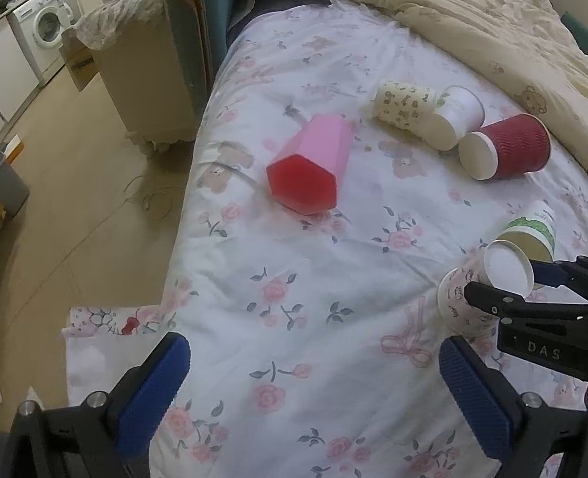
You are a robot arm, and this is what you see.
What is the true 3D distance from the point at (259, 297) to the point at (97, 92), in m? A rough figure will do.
Around 1.67 m.
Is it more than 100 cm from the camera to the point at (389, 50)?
no
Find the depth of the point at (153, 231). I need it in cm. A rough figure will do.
80 cm, roughly.
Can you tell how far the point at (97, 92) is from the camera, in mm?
The point at (97, 92) sits about 1203 mm away.
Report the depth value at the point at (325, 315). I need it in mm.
Depth: 224 mm.
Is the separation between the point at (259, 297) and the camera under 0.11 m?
no
